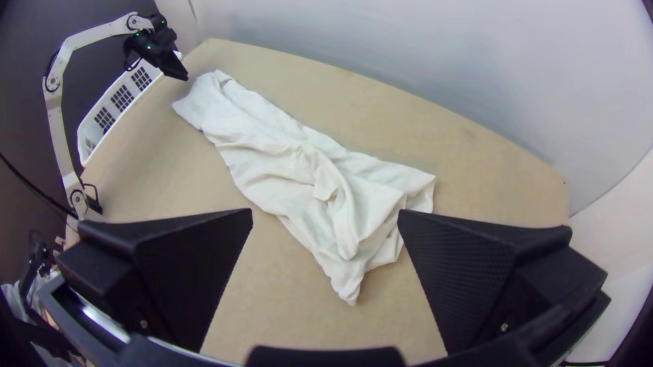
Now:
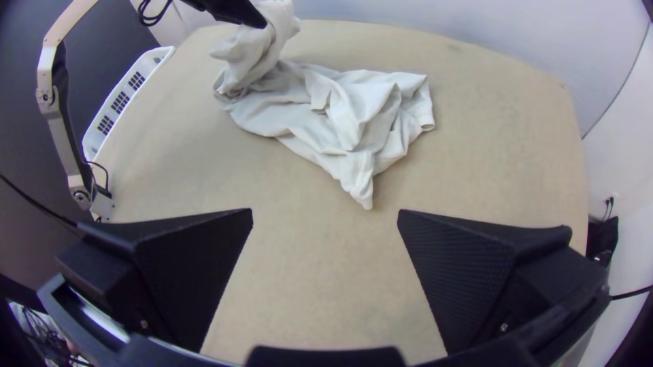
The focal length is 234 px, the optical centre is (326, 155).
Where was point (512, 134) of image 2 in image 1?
hidden
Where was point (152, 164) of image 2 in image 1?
[145, 196]
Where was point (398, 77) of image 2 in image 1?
[407, 176]
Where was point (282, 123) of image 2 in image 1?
[281, 205]
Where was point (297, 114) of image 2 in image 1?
[298, 195]
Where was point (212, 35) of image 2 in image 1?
[221, 53]
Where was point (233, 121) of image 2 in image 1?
[232, 180]
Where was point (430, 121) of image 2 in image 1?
hidden
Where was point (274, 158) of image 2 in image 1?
[269, 233]
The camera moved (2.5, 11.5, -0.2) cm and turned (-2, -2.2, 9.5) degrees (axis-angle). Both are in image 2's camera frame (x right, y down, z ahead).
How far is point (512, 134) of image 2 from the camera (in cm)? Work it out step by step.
Match in image 1: hidden, so can't triangulate
Depth by eye: about 28.3 cm
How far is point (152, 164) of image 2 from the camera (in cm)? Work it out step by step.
Match in image 1: (145, 196)
Lens distortion: too large to triangulate
Depth by eye: about 40.7 cm
